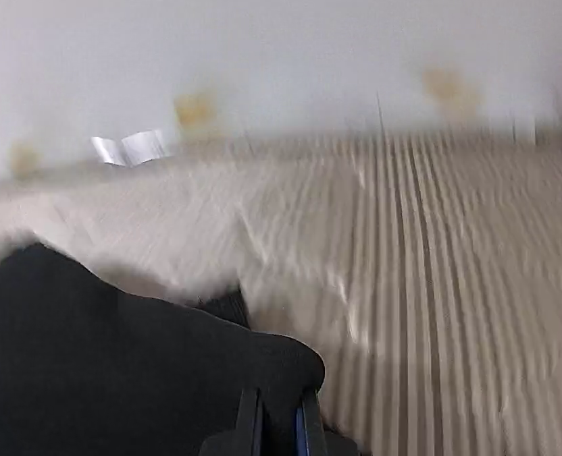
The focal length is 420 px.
Compared with the spot at 337,336, is the spot at 202,195 closer to the camera? (Y/N)
Answer:
N.
Compared with the spot at 325,237, is the spot at 165,96 closer to the camera? (Y/N)
Answer:
N.
Compared with the spot at 148,104, is the spot at 148,202 closer to the camera? (Y/N)
Answer:
Y.
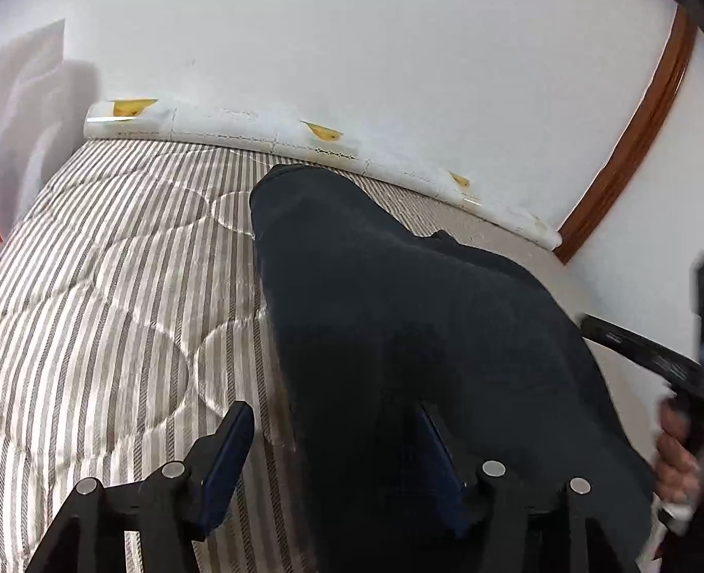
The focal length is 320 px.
Compared with the spot at 450,408, is the spot at 384,172 closer to the camera? (Y/N)
Answer:
N.
Compared with the spot at 501,490, is the spot at 483,153 closer to the camera? (Y/N)
Answer:
N.
Compared with the spot at 337,524, is the spot at 563,291 closer to the camera? (Y/N)
Answer:
N.
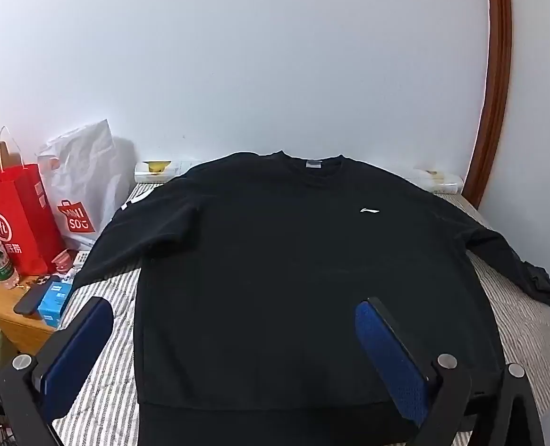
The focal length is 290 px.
Compared with the spot at 245,171, is the spot at 144,317 closer to the camera? (Y/N)
Answer:
Y.
Compared with the spot at 57,22, is the spot at 193,364 closer to the camera? (Y/N)
Answer:
Y.
Compared with the spot at 265,238, is the spot at 171,322 closer to the camera? (Y/N)
Answer:
Y.
